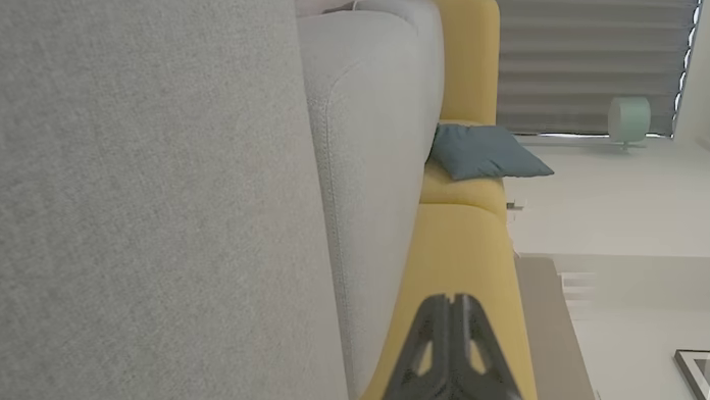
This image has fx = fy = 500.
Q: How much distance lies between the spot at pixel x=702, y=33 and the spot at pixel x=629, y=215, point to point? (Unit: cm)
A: Around 187 cm.
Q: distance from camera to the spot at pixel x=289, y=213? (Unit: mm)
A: Around 370 mm.
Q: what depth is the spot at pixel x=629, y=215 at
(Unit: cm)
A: Around 230 cm.
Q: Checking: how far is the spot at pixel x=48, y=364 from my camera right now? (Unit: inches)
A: Around 7 in.
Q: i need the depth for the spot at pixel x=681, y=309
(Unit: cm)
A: Around 196 cm.
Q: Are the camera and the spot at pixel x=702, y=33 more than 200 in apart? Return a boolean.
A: False
